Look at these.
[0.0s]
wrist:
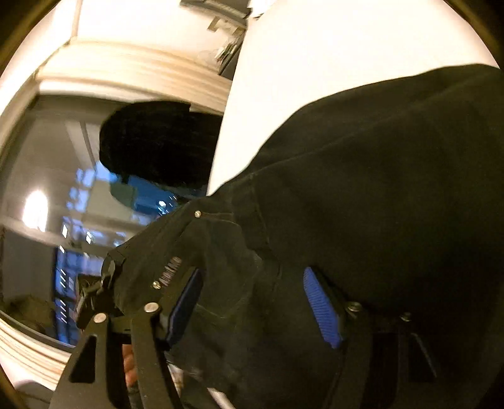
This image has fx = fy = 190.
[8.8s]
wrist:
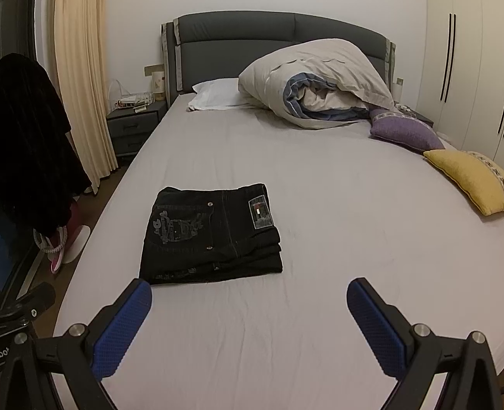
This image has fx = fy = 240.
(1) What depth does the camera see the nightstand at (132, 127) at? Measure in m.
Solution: 1.963 m
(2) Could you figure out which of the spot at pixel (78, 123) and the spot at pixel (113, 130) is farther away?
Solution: the spot at pixel (113, 130)
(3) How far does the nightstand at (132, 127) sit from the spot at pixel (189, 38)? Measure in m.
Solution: 0.981 m
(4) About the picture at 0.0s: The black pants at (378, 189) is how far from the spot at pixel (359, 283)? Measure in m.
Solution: 0.053 m
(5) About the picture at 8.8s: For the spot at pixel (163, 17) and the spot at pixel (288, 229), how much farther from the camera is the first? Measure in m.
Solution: 1.076 m
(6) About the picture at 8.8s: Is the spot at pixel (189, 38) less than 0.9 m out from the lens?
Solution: no
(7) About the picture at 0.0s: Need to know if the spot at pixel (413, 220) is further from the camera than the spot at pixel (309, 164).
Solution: no
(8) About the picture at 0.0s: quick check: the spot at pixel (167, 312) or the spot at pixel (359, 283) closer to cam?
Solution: the spot at pixel (167, 312)
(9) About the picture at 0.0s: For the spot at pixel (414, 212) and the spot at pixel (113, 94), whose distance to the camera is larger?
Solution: the spot at pixel (113, 94)
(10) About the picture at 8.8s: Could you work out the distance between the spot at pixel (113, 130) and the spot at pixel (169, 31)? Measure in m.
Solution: 1.068 m
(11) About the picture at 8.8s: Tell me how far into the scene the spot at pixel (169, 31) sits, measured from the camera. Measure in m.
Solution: 1.621 m
